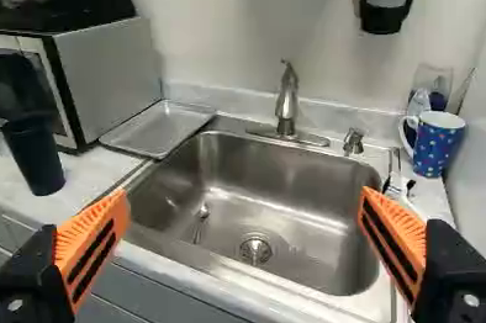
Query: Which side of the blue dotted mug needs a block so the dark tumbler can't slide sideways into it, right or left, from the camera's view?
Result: Left
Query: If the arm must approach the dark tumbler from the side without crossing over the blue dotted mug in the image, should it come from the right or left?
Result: Left
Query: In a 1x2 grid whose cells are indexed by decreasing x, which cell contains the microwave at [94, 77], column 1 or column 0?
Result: Column 1
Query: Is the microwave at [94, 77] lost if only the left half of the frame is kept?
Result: No
